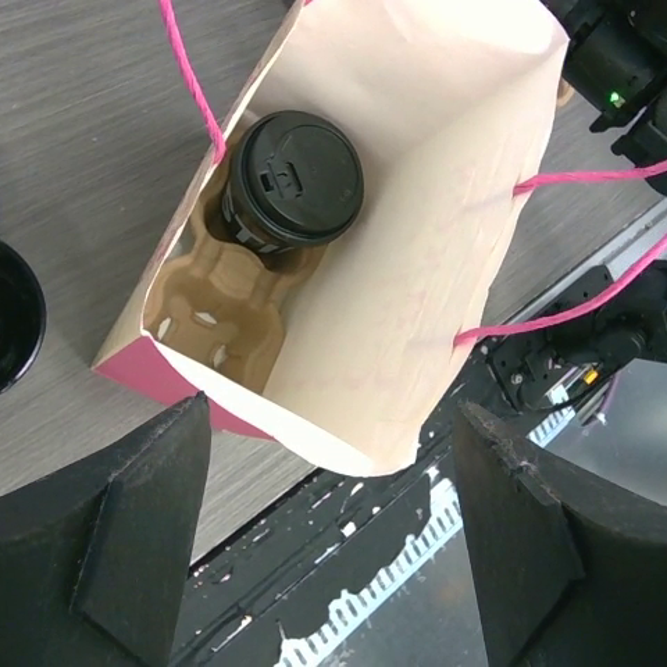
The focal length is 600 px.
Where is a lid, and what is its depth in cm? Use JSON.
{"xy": [296, 159], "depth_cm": 38.0}
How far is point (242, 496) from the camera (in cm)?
46.8
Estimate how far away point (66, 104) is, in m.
0.428
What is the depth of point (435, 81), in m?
0.331
